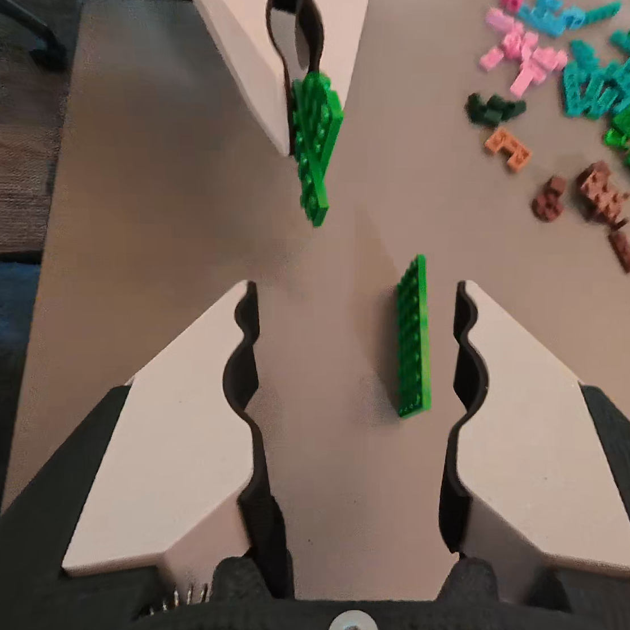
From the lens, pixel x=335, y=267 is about 8.6 in away.
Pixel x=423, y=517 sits 7.2 in from the camera.
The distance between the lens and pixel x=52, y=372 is 7.6 in.
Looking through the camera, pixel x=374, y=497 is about 7.3 in away.
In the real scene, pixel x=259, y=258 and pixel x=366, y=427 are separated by 3.6 in, point to point.
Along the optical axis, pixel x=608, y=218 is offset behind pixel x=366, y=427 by 1.5 in.
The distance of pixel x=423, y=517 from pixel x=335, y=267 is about 4.6 in.
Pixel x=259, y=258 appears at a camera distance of 8.5 in.
